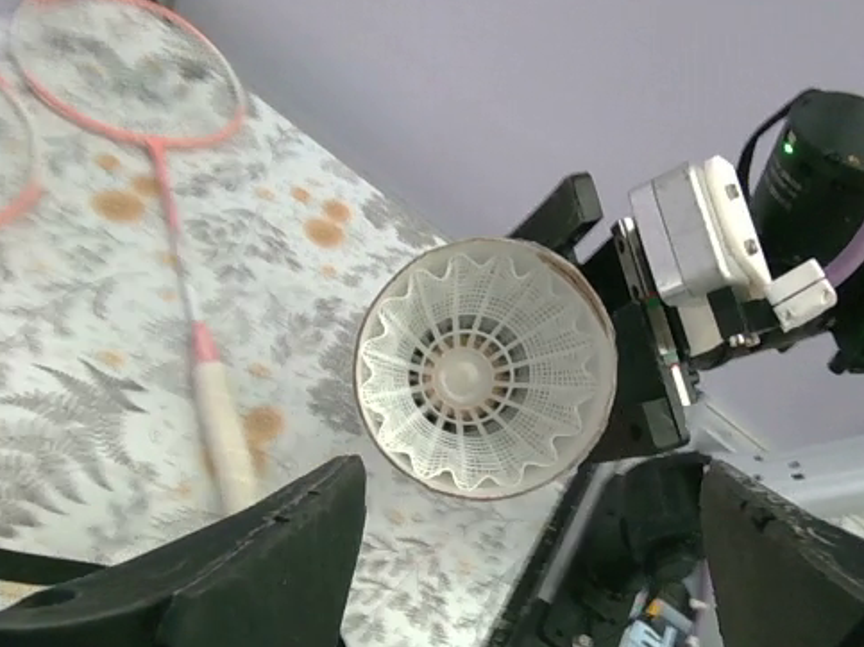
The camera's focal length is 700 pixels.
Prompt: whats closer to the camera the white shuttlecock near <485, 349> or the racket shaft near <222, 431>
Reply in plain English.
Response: Going with the white shuttlecock.

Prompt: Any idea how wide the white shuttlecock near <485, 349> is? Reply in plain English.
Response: About 6.5cm, judging by the image.

